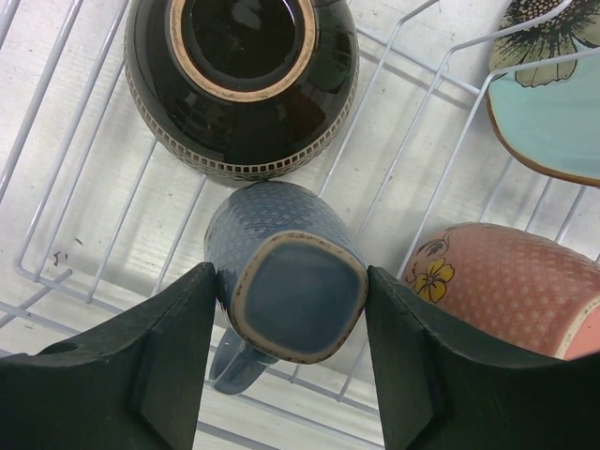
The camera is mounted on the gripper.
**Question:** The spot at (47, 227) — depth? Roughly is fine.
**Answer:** Somewhere near 23 centimeters.

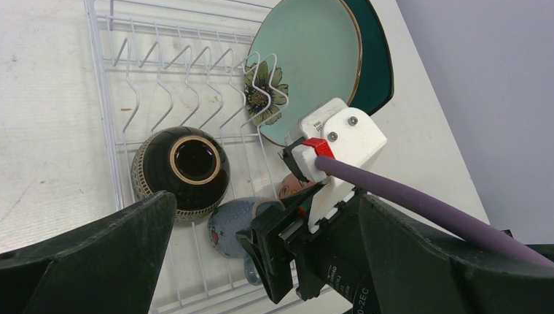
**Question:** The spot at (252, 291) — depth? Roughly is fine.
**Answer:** Somewhere near 40 centimeters.

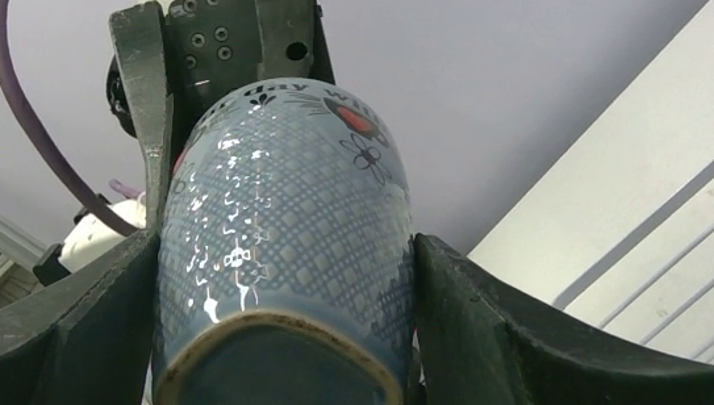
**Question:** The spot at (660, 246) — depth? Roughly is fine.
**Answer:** Somewhere near 53 centimeters.

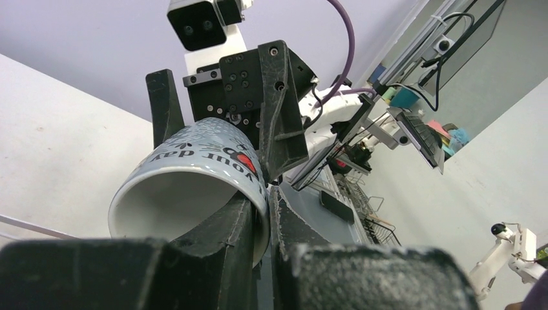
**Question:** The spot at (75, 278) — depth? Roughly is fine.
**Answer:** Somewhere near 3 centimeters.

